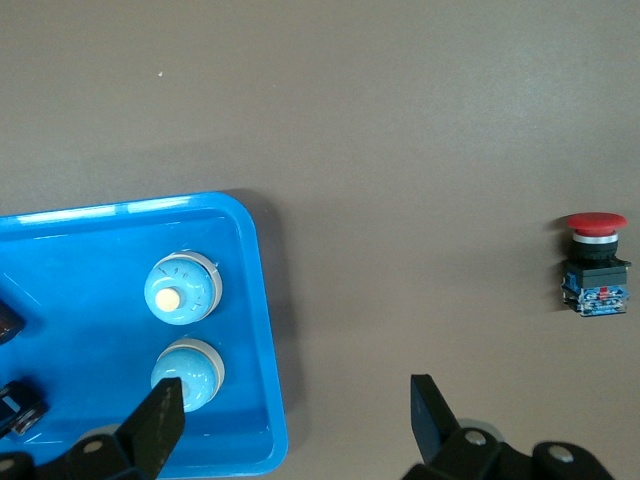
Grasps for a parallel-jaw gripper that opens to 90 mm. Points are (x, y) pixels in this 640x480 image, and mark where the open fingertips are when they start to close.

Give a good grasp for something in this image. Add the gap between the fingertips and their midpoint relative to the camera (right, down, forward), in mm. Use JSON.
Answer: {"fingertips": [[157, 247], [214, 323]], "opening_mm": 84, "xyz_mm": [-120, 39, 342]}

